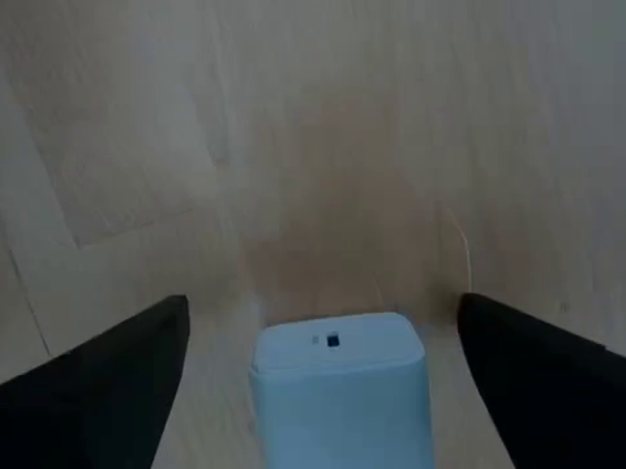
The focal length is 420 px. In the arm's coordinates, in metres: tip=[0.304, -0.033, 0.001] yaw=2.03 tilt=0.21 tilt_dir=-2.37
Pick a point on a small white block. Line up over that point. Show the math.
Small white block: at (343, 388)
Going straight down, the gripper lands at: (324, 308)
Offset right in the image: about 0.003 m
Offset up in the image: about -0.007 m
Image right, in the arm's axes = (cos(yaw), sin(yaw)) = (cos(2.03), sin(2.03)) = (-0.443, 0.896)
Image up, in the arm's axes = (-sin(yaw), cos(yaw)) = (-0.896, -0.443)
Move = offset right * image right + offset up * image up = 0.003 * (-0.443, 0.896) + (-0.007) * (-0.896, -0.443) = (0.005, 0.006) m
Goal = tip + move = (0.304, -0.033) + (0.005, 0.006) = (0.309, -0.027) m
Distance to move = sqrt(0.005^2 + 0.006^2) = 0.008 m
Lined up before moving (within 0.02 m)? 0.008 < 0.02, so yes
